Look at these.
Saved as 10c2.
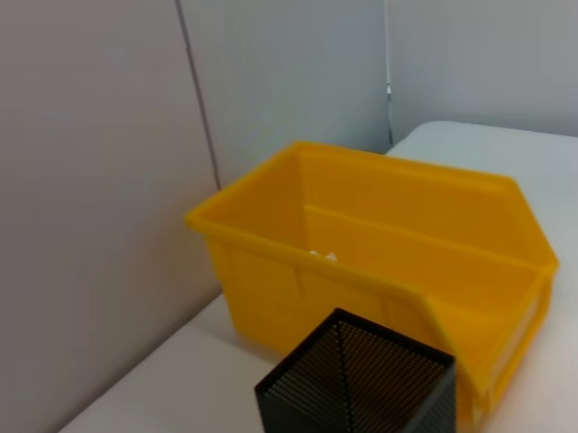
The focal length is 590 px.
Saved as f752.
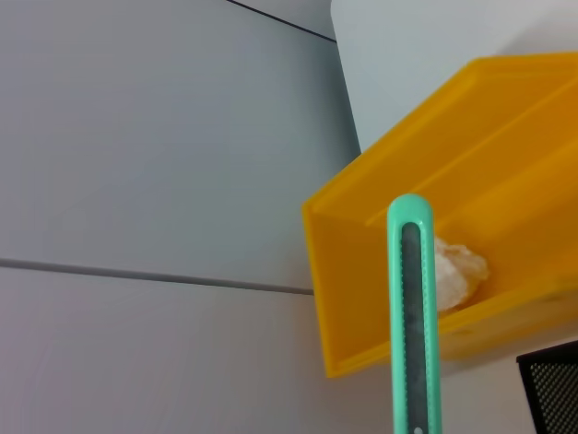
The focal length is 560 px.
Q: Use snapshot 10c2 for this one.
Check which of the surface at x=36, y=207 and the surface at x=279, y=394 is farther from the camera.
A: Farther: the surface at x=36, y=207
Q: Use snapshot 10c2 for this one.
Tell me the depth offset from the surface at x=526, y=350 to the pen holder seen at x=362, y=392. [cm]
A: -8.5 cm, approximately.
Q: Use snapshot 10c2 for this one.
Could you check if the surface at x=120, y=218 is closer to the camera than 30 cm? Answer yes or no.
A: No
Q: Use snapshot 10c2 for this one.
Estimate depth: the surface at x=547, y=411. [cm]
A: Looks like 38.5 cm.
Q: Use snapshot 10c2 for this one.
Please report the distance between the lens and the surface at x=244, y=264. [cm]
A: I'd say 41.3 cm.
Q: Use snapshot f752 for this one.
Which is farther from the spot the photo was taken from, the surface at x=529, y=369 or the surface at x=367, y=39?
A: Probably the surface at x=367, y=39.
